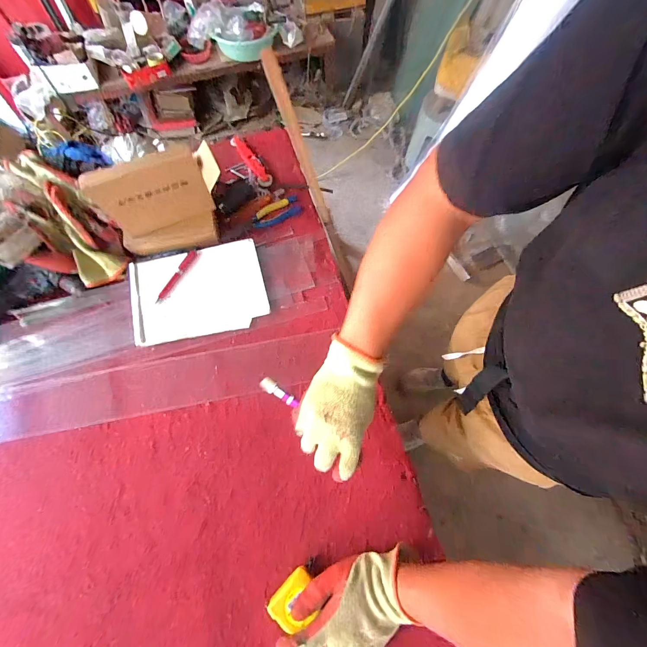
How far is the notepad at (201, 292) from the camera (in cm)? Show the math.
Edge pixels: (131, 308), (263, 279)
Real size parallel to the image plane ≈ 27.4 cm
Apparent size = sqrt((263 - 131)^2 + (308 - 279)^2) = 135 px
Focal length ≈ 310 px
Distance = focal length * real size / apparent size = 310 * 27.4 / 135 = 62.9 cm
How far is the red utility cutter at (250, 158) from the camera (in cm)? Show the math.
Edge pixels: (233, 136), (267, 182)
Real size parallel to the image plane ≈ 14.0 cm
Apparent size = sqrt((267 - 233)^2 + (182 - 136)^2) = 57 px
Distance = focal length * real size / apparent size = 310 * 14.0 / 57 = 76.1 cm
